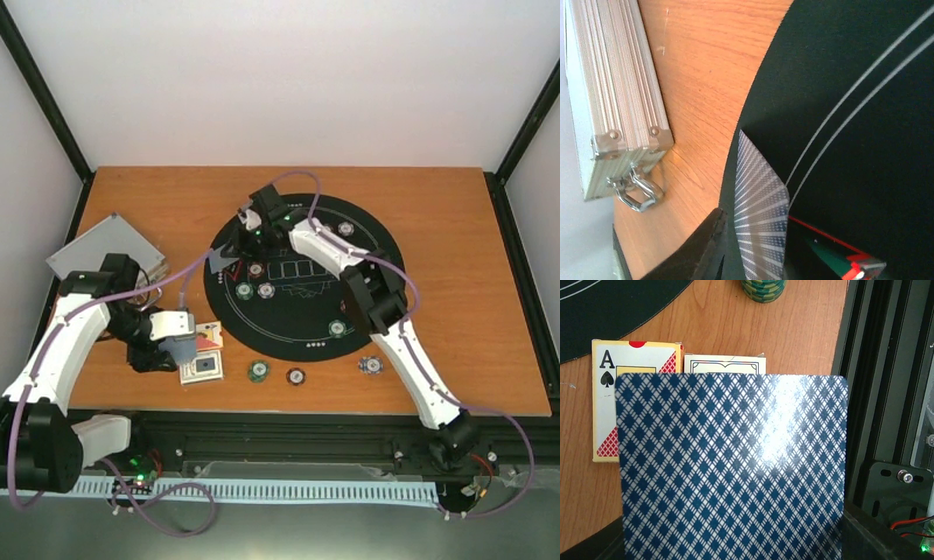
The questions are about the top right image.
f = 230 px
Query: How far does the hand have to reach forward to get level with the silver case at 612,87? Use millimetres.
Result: ~124 mm
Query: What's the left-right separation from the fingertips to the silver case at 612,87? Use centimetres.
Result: Left by 12.0 cm
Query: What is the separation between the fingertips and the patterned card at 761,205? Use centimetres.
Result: ~0.8 cm
